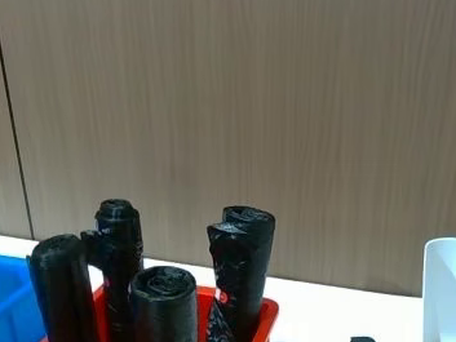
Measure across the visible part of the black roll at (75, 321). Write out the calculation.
Real size ≈ 3.6 cm
Endpoints: (45, 326), (94, 319)
Size in pixels = sqrt((94 - 45)^2 + (326 - 319)^2) = 49 px
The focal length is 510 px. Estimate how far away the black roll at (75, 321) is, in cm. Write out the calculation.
Distance = focal length * real size / size in pixels = 510 * 3.6 / 49 = 37.5 cm
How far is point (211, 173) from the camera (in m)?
0.640
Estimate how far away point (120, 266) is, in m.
0.461
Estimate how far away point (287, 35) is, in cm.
55.2
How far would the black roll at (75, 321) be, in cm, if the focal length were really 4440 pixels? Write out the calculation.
Distance = focal length * real size / size in pixels = 4440 * 3.6 / 49 = 326.2 cm
